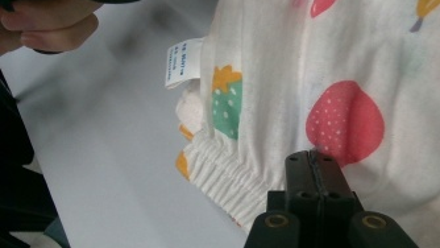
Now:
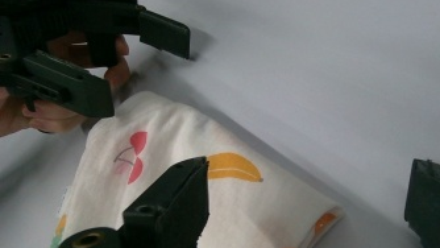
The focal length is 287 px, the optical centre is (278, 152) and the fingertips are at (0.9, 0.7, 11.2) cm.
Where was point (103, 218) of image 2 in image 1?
[285, 69]
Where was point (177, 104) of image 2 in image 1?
out of view
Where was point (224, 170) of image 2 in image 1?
out of view
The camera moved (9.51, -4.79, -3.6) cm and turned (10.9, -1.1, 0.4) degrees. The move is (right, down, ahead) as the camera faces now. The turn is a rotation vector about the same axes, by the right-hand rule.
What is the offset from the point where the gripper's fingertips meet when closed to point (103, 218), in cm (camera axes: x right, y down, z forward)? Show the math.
Match in image 1: (285, 69)
Lens distortion: small
Without the rotation = (285, 69) rotated by (-10.9, 1.1, -0.4) degrees = (290, 126)
Shift in x = 290 − 103 = 187 px
Pixels from centre = 290 − 278 = 12 px
Depth = (focal length × move right − pixels from centre × move ahead) ÷ shift = (287 × 9.51 − 12 × (-3.6)) ÷ 187 = (2729.37 − (-43.2)) ÷ 187 = 2772.57 ÷ 187 = 14.8 cm
Right of the camera = (x − centre x) × depth ÷ focal length = (103 − 278) × 14.8 ÷ 287 = -9.0 cm
Down from the camera = (y − centre y) × depth ÷ focal length = (218 − 152) × 14.8 ÷ 287 = 3.4 cm
From the fingertips = (right, down, depth) − fingertips = (-9.0, 3.4, 14.8) − (0.9, 0.7, 11.2) = (-9.9, 2.7, 3.6) cm
Would closing now pinch that exact spot? no
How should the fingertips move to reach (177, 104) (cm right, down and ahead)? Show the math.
Match in image 1: out of view, so can't triangulate
Estimated depth ≈ 16.9 cm
Right of the camera = (x − centre x) × depth ÷ focal length = (177 − 278) × 16.9 ÷ 287 = -5.9 cm
Down from the camera = (y − centre y) × depth ÷ focal length = (104 − 152) × 16.9 ÷ 287 = -2.8 cm
From the fingertips = (right, down, depth) − fingertips = (-5.9, -2.8, 16.9) − (0.9, 0.7, 11.2) = (-6.8, -3.5, 5.7) cm
Would closing now pinch that exact spot? no
